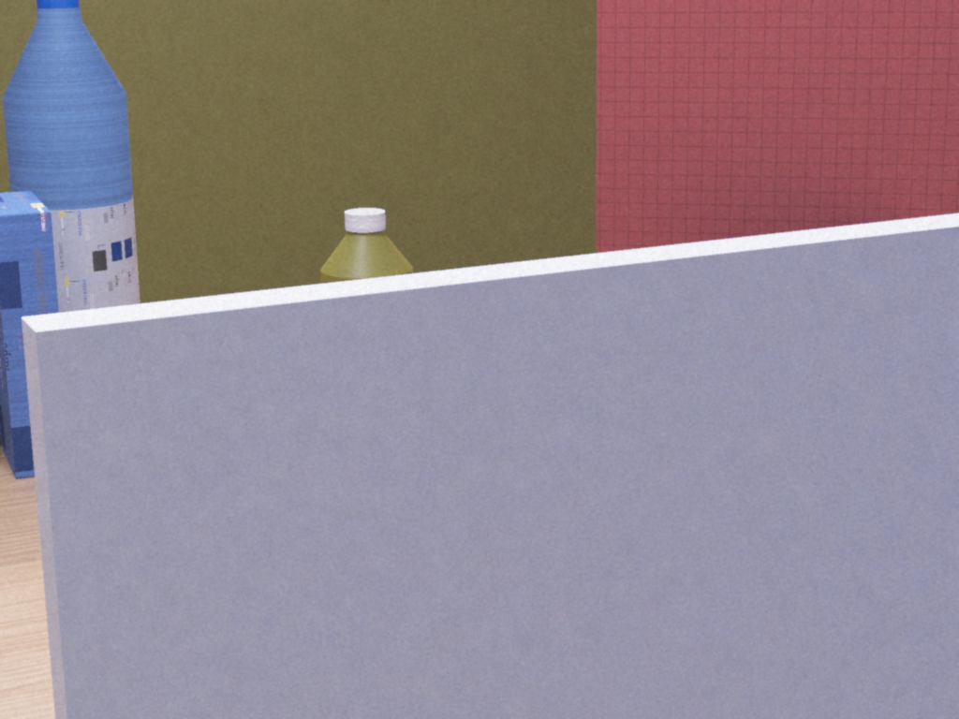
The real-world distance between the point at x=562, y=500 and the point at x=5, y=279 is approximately 0.63 meters.
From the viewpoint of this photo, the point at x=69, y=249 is 1.24 meters away.
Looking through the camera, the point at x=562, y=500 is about 0.57 meters away.
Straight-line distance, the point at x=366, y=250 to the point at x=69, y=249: 0.21 meters.
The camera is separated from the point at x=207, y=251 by 1.78 meters.
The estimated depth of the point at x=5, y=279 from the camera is 1.10 meters.
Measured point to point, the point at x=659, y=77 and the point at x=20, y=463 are 2.91 meters apart.
